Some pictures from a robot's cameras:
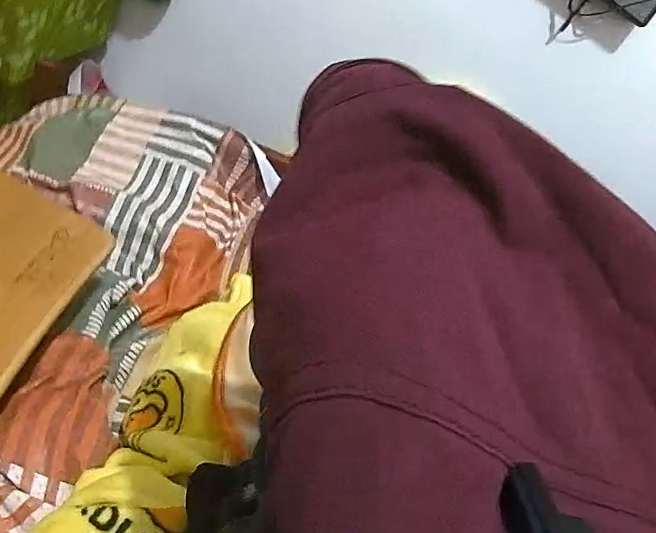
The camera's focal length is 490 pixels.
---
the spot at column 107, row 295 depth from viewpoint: 56.2 centimetres.
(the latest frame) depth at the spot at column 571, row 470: 11.3 centimetres.
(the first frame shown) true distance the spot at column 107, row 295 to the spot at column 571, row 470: 56.4 centimetres.
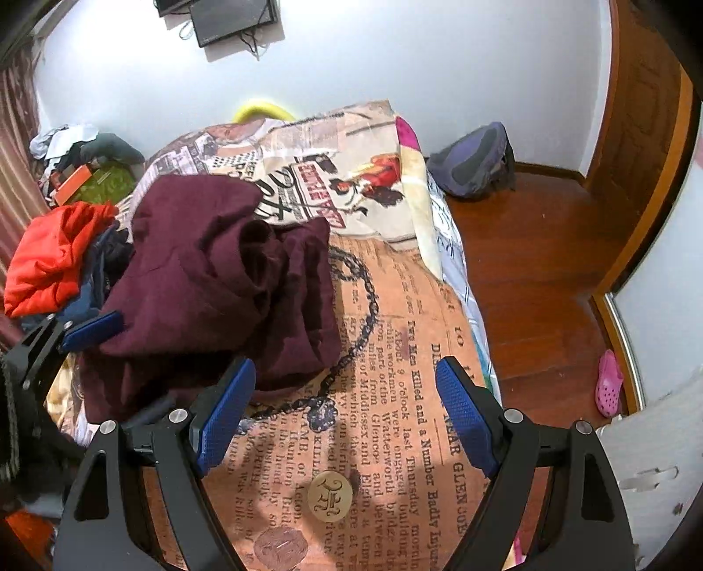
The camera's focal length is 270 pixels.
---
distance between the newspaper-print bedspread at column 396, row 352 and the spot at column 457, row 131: 150.4 centimetres.
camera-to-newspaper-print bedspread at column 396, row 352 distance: 23.6 centimetres.
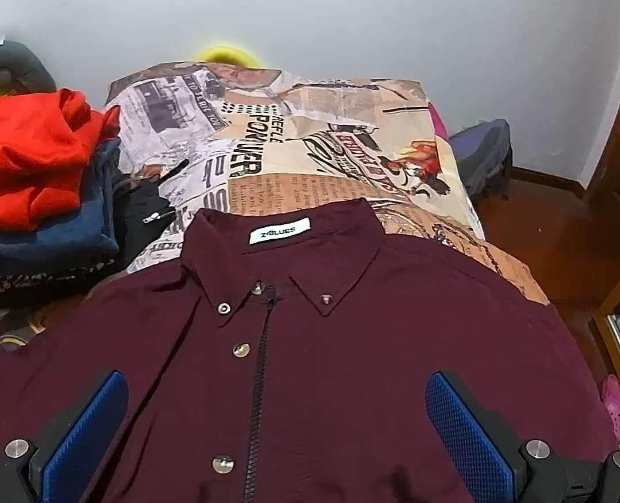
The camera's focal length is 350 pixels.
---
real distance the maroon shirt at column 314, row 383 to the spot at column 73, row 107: 38.7 centimetres.
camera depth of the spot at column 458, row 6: 117.2 centimetres.
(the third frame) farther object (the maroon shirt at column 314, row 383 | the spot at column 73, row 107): The spot at column 73, row 107.
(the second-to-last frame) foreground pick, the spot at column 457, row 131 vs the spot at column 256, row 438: The spot at column 256, row 438.
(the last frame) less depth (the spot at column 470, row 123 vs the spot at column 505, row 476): The spot at column 505, row 476.
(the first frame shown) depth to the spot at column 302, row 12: 113.0 centimetres.
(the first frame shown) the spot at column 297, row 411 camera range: 10.4 centimetres.
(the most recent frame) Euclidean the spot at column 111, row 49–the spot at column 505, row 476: 175.6 centimetres.
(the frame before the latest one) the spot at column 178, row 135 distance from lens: 119.3 centimetres.
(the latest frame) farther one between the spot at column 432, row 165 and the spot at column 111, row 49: The spot at column 111, row 49.
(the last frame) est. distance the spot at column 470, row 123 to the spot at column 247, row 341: 173.1 centimetres.
